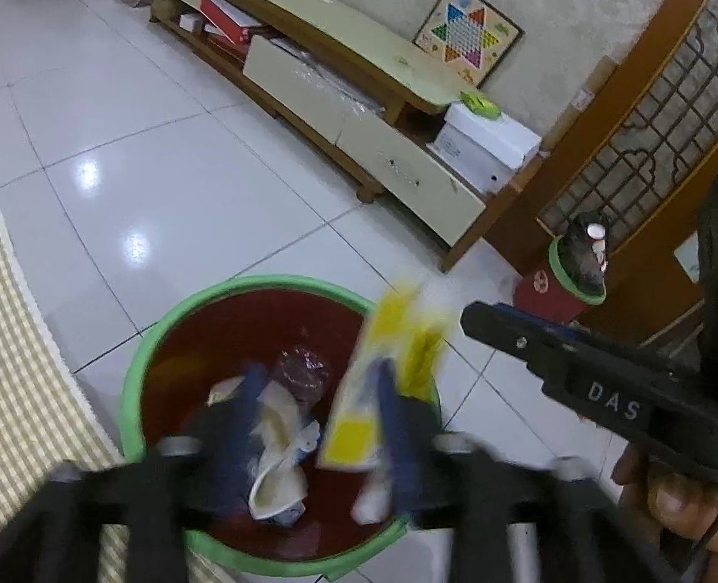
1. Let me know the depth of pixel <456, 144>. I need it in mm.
1022 millimetres.
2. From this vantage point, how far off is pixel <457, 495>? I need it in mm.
72 millimetres from the camera.
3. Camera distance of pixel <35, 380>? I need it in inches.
Around 8.5 inches.
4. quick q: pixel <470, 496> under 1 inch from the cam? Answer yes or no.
No.
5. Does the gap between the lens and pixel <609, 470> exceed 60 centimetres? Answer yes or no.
Yes.
